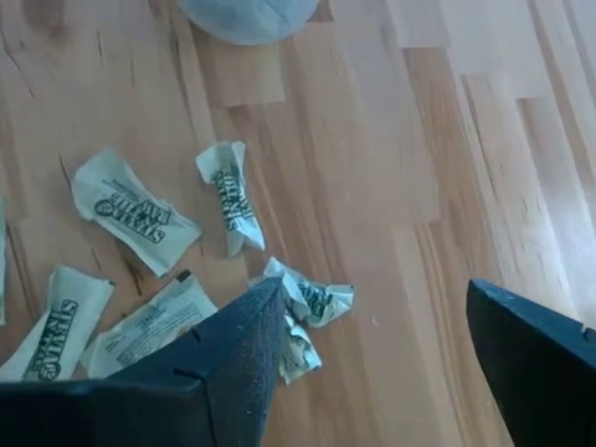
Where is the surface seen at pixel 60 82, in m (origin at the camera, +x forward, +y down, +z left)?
(0.205, -0.067, 0.113)

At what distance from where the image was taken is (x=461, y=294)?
248 mm

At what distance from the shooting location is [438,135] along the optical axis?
0.861ft

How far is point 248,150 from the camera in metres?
0.225

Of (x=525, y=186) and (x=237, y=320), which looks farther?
(x=525, y=186)

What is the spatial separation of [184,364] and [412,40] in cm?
26.9

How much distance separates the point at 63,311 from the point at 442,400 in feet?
0.671

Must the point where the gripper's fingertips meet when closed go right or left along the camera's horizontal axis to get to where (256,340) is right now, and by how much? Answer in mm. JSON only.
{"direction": "left", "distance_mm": 31}

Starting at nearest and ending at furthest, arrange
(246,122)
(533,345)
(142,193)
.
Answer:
1. (533,345)
2. (142,193)
3. (246,122)

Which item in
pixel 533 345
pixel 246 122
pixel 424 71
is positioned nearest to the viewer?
pixel 533 345

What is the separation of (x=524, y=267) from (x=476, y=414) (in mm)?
103

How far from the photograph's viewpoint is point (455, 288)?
24.7cm

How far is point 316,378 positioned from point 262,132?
13.7 centimetres

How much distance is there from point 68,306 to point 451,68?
268 millimetres

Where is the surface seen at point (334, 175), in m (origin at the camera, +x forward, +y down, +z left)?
(0.237, -0.028, -0.022)

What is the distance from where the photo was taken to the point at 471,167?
26.6cm

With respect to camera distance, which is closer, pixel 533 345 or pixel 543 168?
pixel 533 345

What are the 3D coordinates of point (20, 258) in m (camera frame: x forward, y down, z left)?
(0.189, 0.015, 0.120)

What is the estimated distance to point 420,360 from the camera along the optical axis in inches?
9.15

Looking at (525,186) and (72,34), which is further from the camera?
(525,186)

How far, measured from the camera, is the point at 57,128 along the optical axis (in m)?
0.202

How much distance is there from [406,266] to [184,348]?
0.624 feet

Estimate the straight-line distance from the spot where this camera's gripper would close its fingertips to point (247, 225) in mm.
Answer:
112

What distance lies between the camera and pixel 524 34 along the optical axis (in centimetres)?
30.2

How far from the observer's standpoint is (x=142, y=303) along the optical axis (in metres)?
0.199

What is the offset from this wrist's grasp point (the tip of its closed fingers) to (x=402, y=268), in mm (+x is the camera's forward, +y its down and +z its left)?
(132, 8, -41)

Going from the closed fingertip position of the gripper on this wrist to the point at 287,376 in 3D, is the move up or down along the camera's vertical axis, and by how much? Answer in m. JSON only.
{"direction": "down", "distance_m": 0.060}
